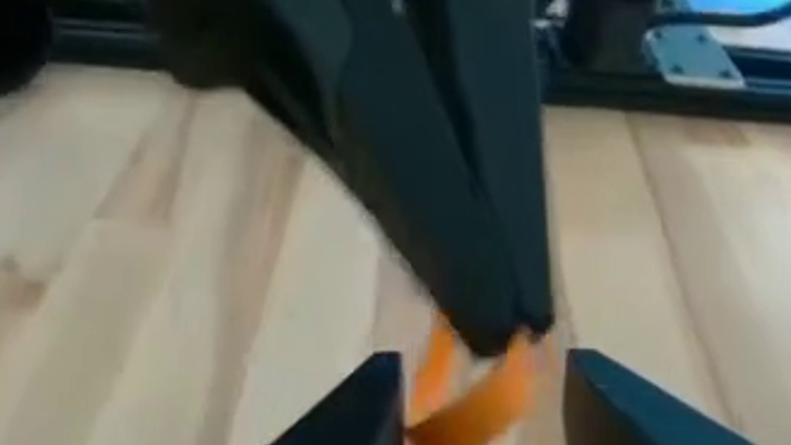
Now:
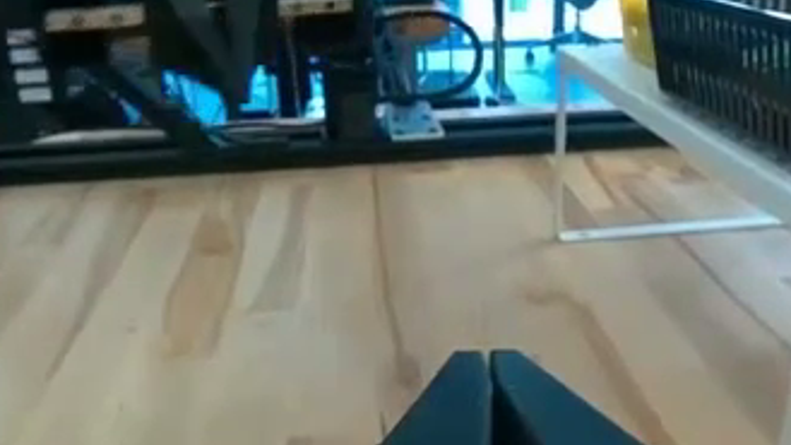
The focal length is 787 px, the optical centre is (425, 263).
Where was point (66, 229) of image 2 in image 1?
[172, 186]
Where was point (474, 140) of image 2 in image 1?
[788, 101]
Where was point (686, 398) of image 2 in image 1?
out of view
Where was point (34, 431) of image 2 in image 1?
out of view
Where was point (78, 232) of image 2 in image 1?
[191, 193]
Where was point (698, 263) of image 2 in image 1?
out of view
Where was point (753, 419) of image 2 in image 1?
out of view
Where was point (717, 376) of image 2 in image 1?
out of view
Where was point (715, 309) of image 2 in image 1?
out of view
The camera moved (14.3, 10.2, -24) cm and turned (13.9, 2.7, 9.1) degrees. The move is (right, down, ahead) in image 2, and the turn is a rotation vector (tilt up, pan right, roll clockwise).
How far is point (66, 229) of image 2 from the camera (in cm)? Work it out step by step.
Match in image 1: (172, 186)
Lens distortion: small
With the camera's turn undone = (172, 186) rotated by (-13.9, -2.7, -9.1) degrees = (133, 423)
Disparity in y = 423 − 229 = 194 px
Pixels from centre = 423 − 263 = 160 px
Depth = (focal length × move down − pixels from centre × move ahead) / disparity = (787 × 10.2 − 160 × (-24)) / 194 = (8027.4 − (-3840)) / 194 = 11867.4 / 194 = 61.2 cm
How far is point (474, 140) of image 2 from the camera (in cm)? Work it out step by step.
Match in image 1: (788, 101)
Lens distortion: small
With the camera's turn undone = (788, 101) rotated by (-13.9, -2.7, -9.1) degrees = (721, 245)
Disparity in x = 721 − 474 = 247 px
Pixels from centre = 721 − 425 = 296 px
Depth = (focal length × move right − pixels from centre × move ahead) / disparity = (787 × 14.3 − 296 × (-24)) / 247 = (11254.1 − (-7104)) / 247 = 18358.1 / 247 = 74.3 cm
